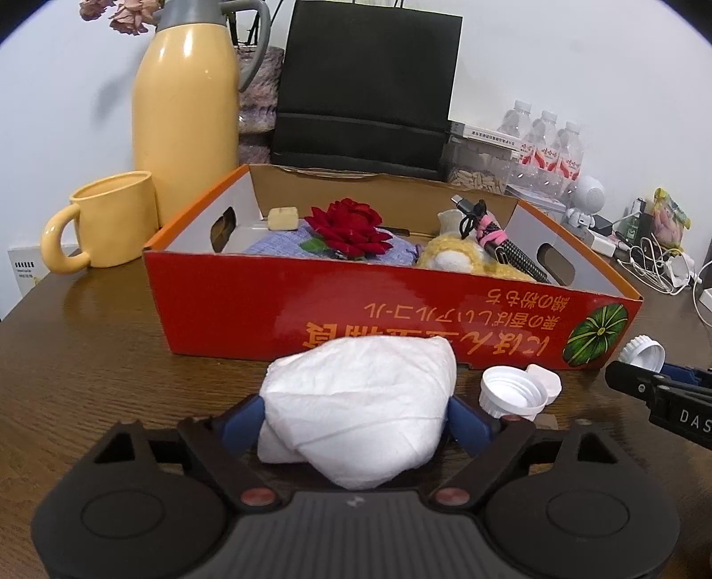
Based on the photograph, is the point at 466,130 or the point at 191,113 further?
the point at 466,130

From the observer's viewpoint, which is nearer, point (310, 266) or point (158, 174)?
point (310, 266)

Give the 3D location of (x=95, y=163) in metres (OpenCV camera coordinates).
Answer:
(-0.593, -0.359, 0.510)

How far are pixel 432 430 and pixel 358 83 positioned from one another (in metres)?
0.475

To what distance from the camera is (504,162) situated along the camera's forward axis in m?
0.441

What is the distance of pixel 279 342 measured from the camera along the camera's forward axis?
0.590 feet

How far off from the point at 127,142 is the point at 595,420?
2.799 ft

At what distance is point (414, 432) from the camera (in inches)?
4.82

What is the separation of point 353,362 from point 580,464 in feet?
0.334

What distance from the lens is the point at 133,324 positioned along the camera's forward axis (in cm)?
20.3

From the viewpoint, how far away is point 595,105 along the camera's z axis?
0.451 metres

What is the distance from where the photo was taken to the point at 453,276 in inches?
6.19

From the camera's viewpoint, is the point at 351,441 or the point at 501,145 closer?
the point at 351,441

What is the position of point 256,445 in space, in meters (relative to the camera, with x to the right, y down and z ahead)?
(-0.047, 0.058, 0.143)

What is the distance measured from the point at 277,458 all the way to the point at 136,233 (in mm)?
273

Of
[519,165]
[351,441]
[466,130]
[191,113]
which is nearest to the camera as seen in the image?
[351,441]

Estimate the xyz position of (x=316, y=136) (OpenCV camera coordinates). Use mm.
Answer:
(-61, -278, 440)

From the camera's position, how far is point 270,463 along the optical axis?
0.138 meters

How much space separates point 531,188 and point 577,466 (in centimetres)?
61.6

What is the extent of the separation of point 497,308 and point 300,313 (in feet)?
0.350

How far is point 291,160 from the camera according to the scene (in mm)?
459

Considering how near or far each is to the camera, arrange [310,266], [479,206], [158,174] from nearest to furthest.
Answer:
1. [310,266]
2. [479,206]
3. [158,174]

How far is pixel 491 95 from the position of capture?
47.7cm
